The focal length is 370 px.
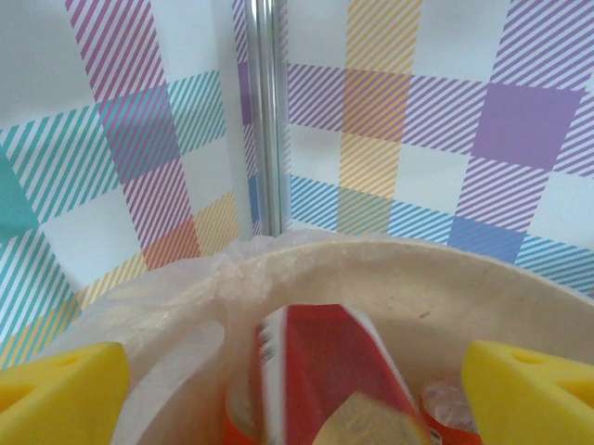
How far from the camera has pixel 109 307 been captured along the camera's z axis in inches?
6.43

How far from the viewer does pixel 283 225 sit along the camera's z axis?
0.664 metres

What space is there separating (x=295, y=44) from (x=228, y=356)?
1.426 ft

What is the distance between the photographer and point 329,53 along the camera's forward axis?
0.483 m

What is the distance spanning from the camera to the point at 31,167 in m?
0.308

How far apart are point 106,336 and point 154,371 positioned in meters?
0.034

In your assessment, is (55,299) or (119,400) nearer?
(119,400)

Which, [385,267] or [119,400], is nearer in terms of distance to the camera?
[119,400]

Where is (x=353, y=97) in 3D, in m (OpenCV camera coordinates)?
(0.084, -0.172, 0.495)

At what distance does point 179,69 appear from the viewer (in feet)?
1.360

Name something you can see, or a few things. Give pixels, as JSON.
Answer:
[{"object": "red-labelled bottle", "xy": [325, 371]}]

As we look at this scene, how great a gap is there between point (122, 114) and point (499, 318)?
0.373m

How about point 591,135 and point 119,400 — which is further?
point 591,135

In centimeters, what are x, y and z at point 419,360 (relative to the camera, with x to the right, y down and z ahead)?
(8.9, 9.5, 25.2)

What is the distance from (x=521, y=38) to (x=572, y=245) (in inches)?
9.80

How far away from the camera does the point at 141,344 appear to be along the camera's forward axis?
164 mm

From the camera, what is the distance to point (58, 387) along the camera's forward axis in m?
0.068

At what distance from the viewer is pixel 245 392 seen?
0.744ft
